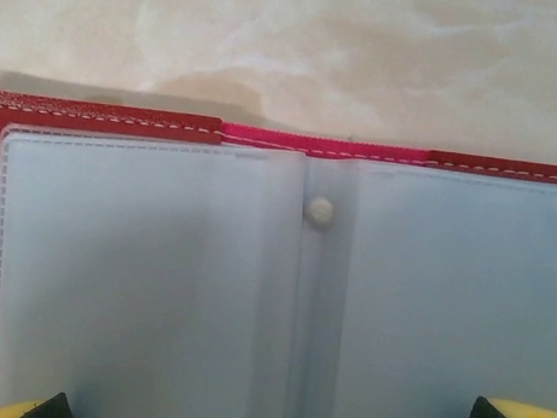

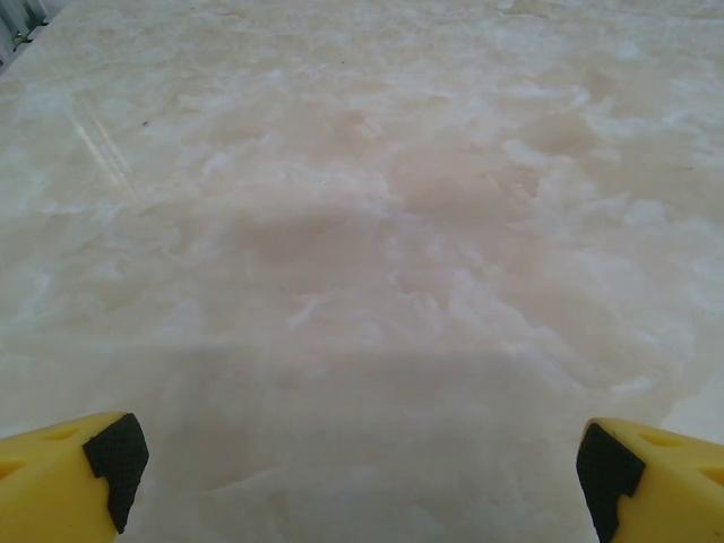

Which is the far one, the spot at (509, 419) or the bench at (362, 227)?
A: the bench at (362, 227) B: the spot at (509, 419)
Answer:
A
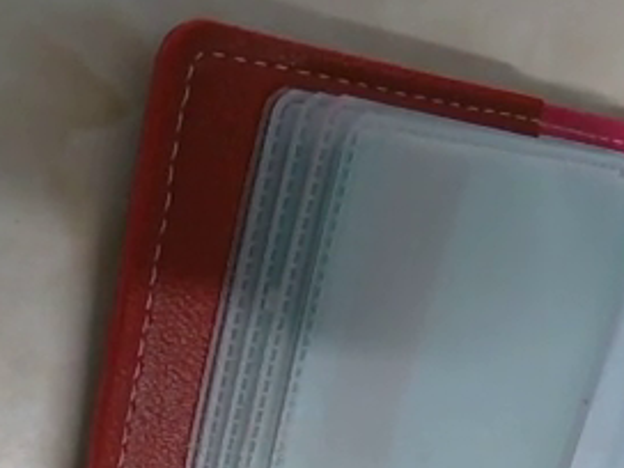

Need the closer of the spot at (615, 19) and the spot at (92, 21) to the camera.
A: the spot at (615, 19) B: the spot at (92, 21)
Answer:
B
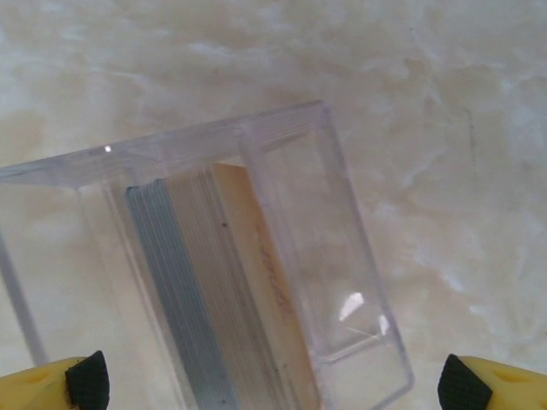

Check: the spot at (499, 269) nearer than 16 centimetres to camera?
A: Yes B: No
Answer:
B
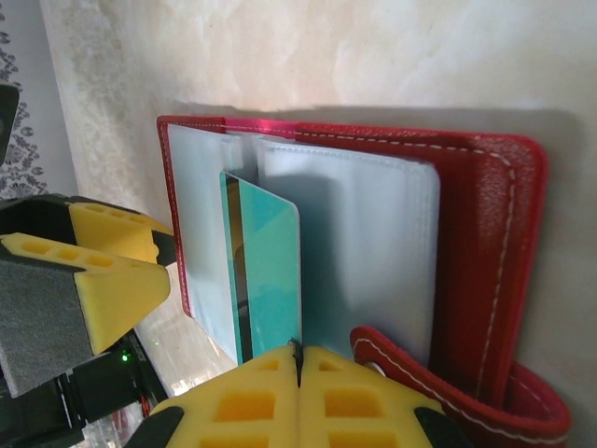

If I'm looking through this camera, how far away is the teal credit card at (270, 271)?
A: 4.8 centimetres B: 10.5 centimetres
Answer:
B
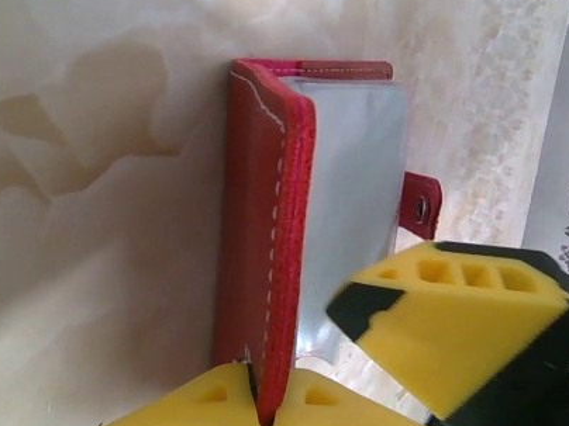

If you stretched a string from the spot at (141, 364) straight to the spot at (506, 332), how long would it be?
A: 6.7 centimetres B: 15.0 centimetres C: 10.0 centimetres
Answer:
C
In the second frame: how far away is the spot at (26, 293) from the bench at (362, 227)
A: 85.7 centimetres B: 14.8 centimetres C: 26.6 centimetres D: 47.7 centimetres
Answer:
B
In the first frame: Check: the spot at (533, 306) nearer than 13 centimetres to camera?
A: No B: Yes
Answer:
B
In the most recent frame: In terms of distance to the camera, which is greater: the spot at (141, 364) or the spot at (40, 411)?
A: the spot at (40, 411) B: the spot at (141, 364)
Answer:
B
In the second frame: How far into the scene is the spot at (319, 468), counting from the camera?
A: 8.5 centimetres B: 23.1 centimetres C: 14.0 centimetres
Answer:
C
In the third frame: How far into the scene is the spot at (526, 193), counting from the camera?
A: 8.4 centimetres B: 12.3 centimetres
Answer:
B
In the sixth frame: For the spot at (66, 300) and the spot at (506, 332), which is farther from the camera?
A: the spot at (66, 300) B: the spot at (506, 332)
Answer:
B
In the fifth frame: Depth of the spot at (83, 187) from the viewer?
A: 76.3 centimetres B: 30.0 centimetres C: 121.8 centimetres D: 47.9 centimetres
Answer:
D
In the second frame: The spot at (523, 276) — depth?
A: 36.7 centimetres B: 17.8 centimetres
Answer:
B
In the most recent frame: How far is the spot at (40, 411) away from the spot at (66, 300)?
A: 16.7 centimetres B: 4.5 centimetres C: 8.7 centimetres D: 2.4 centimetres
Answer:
D
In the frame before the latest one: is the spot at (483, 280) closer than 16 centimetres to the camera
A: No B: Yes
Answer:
B
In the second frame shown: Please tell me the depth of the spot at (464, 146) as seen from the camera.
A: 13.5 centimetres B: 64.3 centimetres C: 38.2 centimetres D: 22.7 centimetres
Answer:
D
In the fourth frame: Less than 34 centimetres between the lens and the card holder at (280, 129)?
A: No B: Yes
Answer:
B
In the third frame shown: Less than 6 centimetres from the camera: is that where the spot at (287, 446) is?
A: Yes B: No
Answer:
B
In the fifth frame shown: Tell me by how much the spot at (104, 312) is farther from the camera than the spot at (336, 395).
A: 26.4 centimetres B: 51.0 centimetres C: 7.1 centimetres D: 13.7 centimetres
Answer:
C
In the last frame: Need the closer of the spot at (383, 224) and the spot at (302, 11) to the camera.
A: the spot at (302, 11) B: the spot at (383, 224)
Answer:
A
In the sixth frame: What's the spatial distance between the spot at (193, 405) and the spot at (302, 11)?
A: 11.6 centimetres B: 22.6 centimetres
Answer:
A
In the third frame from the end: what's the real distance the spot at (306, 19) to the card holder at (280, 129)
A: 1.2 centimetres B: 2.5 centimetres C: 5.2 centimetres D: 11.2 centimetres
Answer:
C
